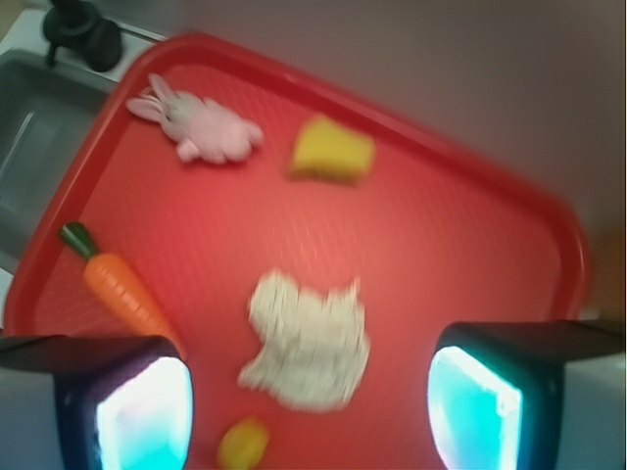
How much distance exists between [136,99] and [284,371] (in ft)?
0.764

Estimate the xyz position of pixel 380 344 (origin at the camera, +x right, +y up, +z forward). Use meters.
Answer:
(0.062, -0.078, 0.240)

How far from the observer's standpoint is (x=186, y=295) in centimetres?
23.7

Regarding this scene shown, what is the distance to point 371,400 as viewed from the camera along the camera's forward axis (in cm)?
23.4

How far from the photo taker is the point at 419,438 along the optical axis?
0.232 meters

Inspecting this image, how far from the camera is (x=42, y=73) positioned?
27.4 cm

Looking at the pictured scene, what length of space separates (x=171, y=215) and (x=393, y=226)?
6.75 inches

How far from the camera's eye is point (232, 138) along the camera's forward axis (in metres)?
0.228

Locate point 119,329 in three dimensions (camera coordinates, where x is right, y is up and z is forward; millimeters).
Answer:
(-132, -66, 233)

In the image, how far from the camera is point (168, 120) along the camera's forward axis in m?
0.239

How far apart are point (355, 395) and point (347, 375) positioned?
0.059 feet

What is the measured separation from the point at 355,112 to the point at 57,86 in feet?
0.884

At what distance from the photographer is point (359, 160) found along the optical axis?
235 mm

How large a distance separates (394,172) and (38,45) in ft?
1.147

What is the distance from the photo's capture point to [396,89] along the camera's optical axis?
0.808ft

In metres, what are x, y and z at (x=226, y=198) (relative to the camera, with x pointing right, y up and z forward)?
(-0.055, 0.032, 0.249)

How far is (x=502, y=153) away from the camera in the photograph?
0.820 feet

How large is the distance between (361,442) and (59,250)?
10.52 inches
